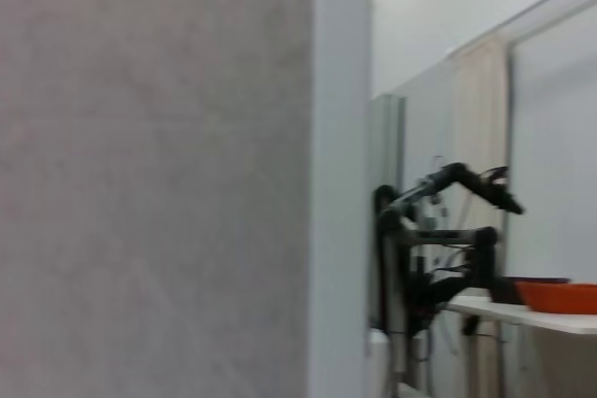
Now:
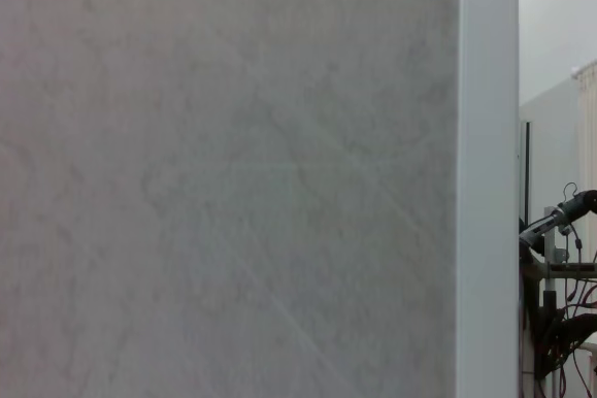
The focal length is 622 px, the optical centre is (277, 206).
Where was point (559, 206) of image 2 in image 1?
[429, 178]
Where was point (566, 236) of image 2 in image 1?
[435, 205]
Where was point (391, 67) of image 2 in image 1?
[251, 30]
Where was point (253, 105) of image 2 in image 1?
[108, 63]
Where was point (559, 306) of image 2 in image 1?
[427, 270]
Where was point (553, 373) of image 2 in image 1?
[420, 333]
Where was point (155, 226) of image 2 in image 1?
[1, 187]
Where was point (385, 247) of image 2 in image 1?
[244, 209]
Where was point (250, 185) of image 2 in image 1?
[106, 145]
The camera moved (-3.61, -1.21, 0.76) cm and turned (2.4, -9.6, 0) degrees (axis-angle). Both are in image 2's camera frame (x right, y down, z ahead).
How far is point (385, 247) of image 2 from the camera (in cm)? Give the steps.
In image 1: (244, 209)
Lens distortion: small
Without the rotation = (244, 209) rotated by (-2.4, 9.6, 0) degrees = (349, 235)
Shift in x = 349 − 385 = -36 px
Pixels from centre = 349 − 277 = 72 px
Depth = (focal length × move right − pixels from centre × move ahead) ÷ shift = (622 × (-3.61) − 72 × 0.76) ÷ (-36) = (-2245.42 − 54.72) ÷ (-36) = -2300.14 ÷ (-36) = 63.9 cm
